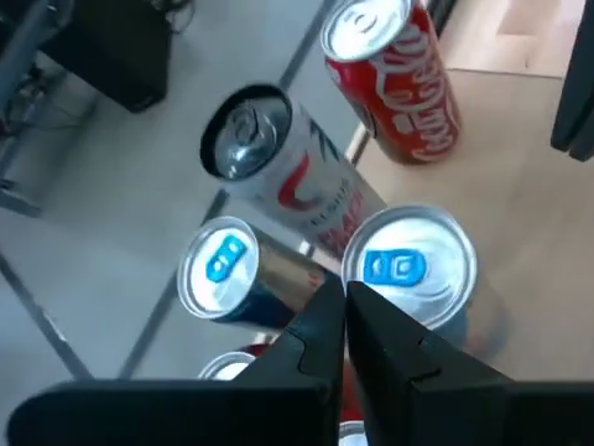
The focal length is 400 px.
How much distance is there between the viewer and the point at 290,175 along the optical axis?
7.27 inches

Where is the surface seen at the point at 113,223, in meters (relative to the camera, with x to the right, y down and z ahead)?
(-0.903, 0.003, 1.995)

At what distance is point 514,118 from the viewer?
28.3 centimetres

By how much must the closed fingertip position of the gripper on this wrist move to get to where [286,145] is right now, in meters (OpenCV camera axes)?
(-0.018, -0.054, 0.068)

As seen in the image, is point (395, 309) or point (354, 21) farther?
point (354, 21)

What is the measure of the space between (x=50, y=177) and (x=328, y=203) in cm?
276.7

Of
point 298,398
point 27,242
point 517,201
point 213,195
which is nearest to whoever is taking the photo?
point 298,398

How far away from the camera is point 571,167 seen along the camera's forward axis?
0.832 feet

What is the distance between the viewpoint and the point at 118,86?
6.740 ft

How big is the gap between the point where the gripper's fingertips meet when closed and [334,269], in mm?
207

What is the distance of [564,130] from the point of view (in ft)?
0.40

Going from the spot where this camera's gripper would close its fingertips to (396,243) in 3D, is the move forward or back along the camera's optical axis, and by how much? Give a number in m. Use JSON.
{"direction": "forward", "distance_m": 0.046}

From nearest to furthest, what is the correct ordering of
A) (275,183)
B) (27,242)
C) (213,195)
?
(275,183) < (213,195) < (27,242)

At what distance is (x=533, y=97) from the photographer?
11.08 inches

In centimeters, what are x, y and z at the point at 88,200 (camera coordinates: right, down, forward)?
(-112.4, -12.3, 218.9)

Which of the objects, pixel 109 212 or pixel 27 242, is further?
pixel 27 242

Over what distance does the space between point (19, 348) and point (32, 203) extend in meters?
0.91

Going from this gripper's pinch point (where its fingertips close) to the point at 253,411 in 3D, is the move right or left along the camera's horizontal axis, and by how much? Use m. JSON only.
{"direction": "left", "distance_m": 0.017}

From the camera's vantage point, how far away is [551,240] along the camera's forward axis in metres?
0.24

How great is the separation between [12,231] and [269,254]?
288.4cm

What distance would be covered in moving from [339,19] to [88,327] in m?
1.95

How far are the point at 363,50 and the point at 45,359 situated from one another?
2208 mm

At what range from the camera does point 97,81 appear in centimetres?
201.6

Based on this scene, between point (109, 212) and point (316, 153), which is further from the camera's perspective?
point (109, 212)

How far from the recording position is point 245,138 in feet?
0.62

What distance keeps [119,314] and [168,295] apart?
29.4cm

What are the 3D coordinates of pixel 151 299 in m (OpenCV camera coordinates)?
(-0.599, 0.315, 1.669)
